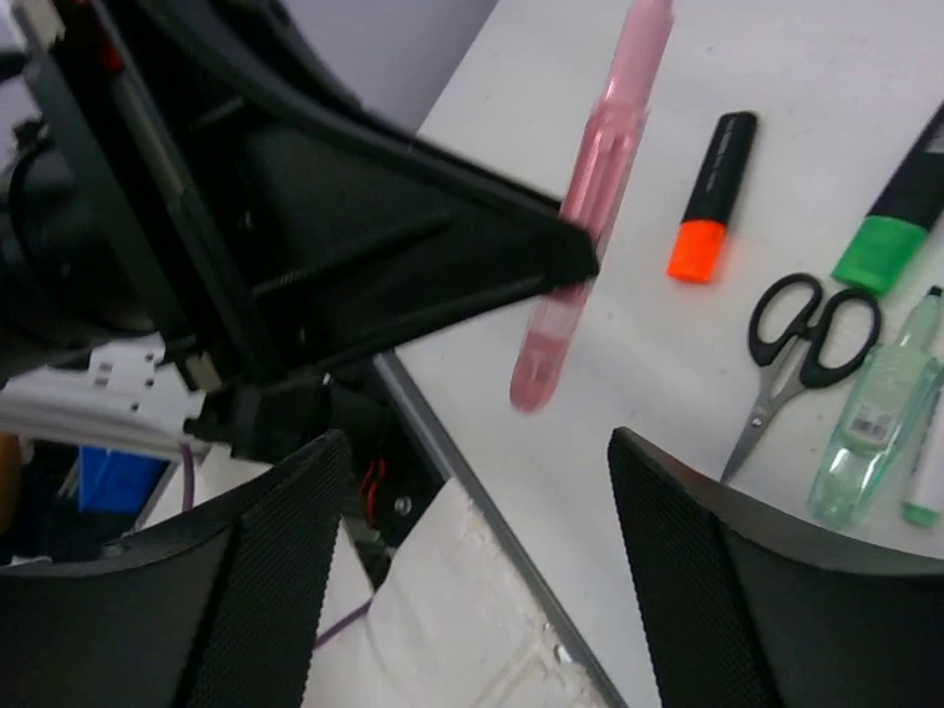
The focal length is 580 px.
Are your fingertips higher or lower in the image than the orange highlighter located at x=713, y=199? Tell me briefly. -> The fingertips are lower in the image.
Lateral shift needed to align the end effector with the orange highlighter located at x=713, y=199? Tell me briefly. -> Roughly 132 millimetres right for the orange highlighter located at x=713, y=199.
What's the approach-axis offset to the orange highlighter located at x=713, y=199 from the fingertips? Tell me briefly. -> 200 millimetres in the pointing direction.
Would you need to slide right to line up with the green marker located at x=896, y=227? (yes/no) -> yes
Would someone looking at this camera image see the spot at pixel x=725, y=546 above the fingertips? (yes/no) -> No.
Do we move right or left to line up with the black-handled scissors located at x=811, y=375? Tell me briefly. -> Right, judging by the image.
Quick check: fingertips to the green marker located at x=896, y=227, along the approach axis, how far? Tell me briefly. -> Still 131 millimetres.
